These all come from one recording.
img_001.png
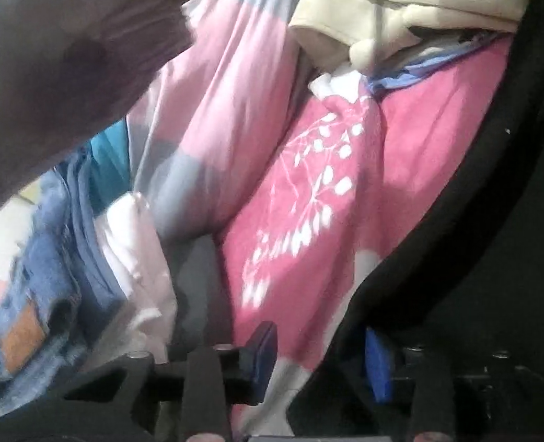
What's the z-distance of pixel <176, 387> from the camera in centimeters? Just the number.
8.3
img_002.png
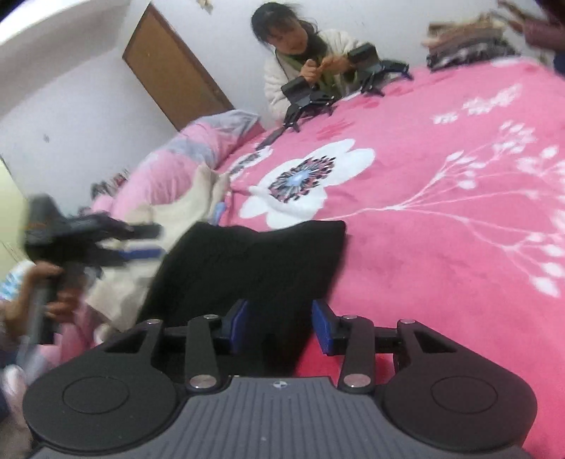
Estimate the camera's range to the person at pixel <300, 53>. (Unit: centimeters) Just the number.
79.4
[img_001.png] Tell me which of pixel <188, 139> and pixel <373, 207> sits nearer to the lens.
pixel <373, 207>
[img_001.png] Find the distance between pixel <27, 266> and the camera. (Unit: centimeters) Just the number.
25.9
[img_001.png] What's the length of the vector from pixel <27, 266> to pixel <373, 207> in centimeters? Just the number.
25.5
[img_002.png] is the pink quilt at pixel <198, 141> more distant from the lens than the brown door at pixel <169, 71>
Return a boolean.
False
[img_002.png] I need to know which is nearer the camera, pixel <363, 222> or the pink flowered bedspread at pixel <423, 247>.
pink flowered bedspread at pixel <423, 247>
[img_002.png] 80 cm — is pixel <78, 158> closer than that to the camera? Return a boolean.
False
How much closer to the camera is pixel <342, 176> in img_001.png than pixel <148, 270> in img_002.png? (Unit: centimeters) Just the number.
9.8
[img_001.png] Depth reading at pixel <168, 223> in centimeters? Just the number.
41.4
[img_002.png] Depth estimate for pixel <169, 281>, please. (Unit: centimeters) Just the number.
27.1
